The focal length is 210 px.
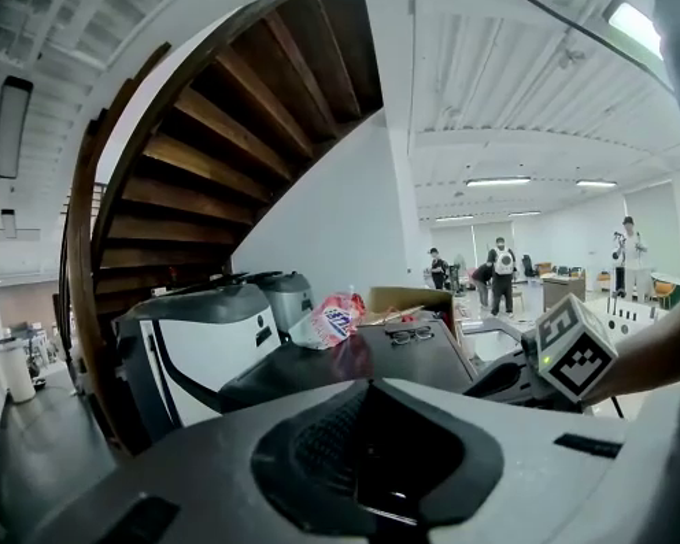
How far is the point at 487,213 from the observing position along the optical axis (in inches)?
158.09

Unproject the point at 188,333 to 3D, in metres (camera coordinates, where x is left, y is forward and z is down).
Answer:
(0.526, 0.629, 0.206)

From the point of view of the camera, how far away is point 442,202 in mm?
4102

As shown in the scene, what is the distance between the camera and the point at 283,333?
1318 mm

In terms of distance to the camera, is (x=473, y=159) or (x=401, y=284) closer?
(x=401, y=284)

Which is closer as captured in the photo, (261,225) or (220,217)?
(220,217)

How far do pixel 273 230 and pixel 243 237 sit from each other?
13.11 inches

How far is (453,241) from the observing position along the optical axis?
188.79 inches

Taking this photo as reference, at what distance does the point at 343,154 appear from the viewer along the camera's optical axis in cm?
172.9

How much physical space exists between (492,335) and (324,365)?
1.236m

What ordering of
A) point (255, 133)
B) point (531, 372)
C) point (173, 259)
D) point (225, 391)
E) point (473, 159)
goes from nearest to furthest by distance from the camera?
point (531, 372) → point (225, 391) → point (255, 133) → point (173, 259) → point (473, 159)

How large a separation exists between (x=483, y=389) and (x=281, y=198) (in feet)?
6.583

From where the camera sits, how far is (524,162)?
8.134ft

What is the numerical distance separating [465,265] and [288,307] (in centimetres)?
493.6

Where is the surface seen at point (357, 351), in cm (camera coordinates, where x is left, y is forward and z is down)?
(-5.0, 61.2, 24.6)

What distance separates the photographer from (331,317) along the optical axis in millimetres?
696

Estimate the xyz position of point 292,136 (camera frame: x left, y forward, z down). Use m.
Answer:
(0.365, 1.376, -0.992)

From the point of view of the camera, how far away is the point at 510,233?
4.349m

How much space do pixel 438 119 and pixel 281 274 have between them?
231.8 cm

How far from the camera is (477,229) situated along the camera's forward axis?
4.582 metres

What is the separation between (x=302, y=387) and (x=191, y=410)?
1.804 feet

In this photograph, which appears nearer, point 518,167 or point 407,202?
point 407,202

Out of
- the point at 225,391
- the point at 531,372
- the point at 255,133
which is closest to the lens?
the point at 531,372
